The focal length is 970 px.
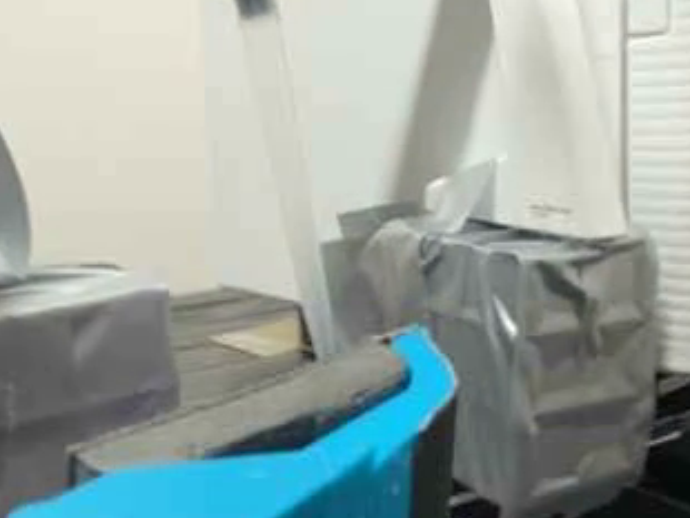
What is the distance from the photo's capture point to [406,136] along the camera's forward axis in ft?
1.87

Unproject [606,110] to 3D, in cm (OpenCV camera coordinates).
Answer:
(12.5, -7.2, 47.0)

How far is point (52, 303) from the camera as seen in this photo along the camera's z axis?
1.173 feet

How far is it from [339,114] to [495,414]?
251mm

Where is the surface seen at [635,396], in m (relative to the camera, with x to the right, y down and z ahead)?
(0.136, 0.064, 0.464)

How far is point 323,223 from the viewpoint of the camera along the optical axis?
0.64m

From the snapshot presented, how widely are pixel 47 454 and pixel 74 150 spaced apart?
681mm

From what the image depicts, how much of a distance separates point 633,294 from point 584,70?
0.344ft

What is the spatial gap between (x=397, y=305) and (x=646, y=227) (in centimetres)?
12.6

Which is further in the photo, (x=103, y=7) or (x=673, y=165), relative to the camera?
(x=103, y=7)

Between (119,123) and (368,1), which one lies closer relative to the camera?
(368,1)

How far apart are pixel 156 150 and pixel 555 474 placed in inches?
27.09

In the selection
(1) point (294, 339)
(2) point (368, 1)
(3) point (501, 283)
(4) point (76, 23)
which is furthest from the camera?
(4) point (76, 23)

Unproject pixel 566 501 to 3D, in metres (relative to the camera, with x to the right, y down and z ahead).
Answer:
(0.100, 0.110, 0.449)

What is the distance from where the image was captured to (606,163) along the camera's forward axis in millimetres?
435

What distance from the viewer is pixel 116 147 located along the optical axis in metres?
1.01

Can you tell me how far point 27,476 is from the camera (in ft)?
1.16

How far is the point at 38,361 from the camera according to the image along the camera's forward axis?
35.2 centimetres

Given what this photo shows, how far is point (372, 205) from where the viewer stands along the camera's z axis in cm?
59.8

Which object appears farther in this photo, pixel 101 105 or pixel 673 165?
pixel 101 105

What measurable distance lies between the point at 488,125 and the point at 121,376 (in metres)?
0.25

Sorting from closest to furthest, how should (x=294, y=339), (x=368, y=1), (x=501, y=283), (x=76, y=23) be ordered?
(x=501, y=283) < (x=368, y=1) < (x=294, y=339) < (x=76, y=23)

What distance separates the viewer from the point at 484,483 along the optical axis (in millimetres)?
441
